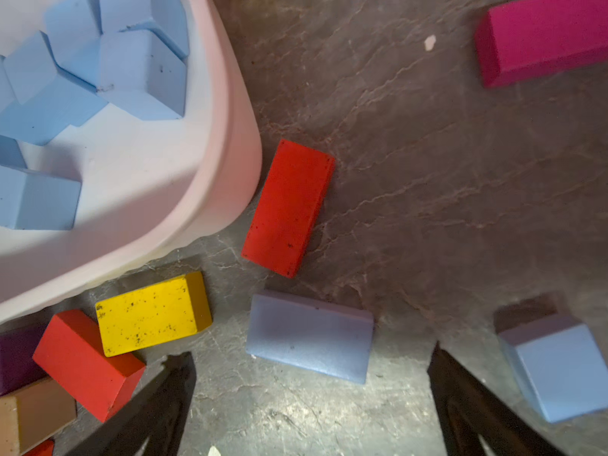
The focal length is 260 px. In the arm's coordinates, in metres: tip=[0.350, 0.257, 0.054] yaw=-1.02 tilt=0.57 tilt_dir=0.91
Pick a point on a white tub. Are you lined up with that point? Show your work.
White tub: pixel (170, 176)
Going straight down, the gripper lands at: (323, 341)
Offset right in the image ≈ -0.093 m
Offset up in the image ≈ 0.080 m
Image right, in the arm's axes = (cos(yaw), sin(yaw)) = (cos(-1.02), sin(-1.02)) = (0.523, -0.852)
Image up, in the arm's axes = (-sin(yaw), cos(yaw)) = (0.852, 0.523)
Move = offset right × image right + offset up × image up = -0.093 × (0.523, -0.852) + 0.080 × (0.852, 0.523) = (0.020, 0.121) m
Goal = tip + move = (0.350, 0.257) + (0.020, 0.121) = (0.370, 0.378) m
Distance to move = √(0.020² + 0.121²) = 0.123 m
Lined up (within 0.02 m)? 0.123 ≥ 0.02, so no
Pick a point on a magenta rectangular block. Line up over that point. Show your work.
Magenta rectangular block: pixel (535, 38)
Going straight down, the gripper lands at: (323, 341)
Offset right in the image ≈ 0.093 m
Offset up in the image ≈ 0.127 m
Image right, in the arm's axes = (cos(yaw), sin(yaw)) = (cos(-1.02), sin(-1.02)) = (0.523, -0.852)
Image up, in the arm's axes = (-sin(yaw), cos(yaw)) = (0.852, 0.523)
Move = offset right × image right + offset up × image up = 0.093 × (0.523, -0.852) + 0.127 × (0.852, 0.523) = (0.157, -0.013) m
Goal = tip + move = (0.350, 0.257) + (0.157, -0.013) = (0.507, 0.244) m
Distance to move = √(0.157² + (-0.013)²) = 0.158 m
Lined up already (within 0.02 m)? 0.158 ≥ 0.02, so no
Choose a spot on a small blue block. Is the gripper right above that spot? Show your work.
Small blue block: pixel (26, 200)
Going straight down, the gripper lands at: (323, 341)
Offset right in the image ≈ -0.161 m
Offset up in the image ≈ 0.063 m
Image right, in the arm's axes = (cos(yaw), sin(yaw)) = (cos(-1.02), sin(-1.02)) = (0.523, -0.852)
Image up, in the arm's axes = (-sin(yaw), cos(yaw)) = (0.852, 0.523)
Move = offset right × image right + offset up × image up = -0.161 × (0.523, -0.852) + 0.063 × (0.852, 0.523) = (-0.031, 0.170) m
Goal = tip + move = (0.350, 0.257) + (-0.031, 0.170) = (0.319, 0.427) m
Distance to move = √((-0.031)² + 0.170²) = 0.173 m
Lined up (within 0.02 m)? 0.173 ≥ 0.02, so no
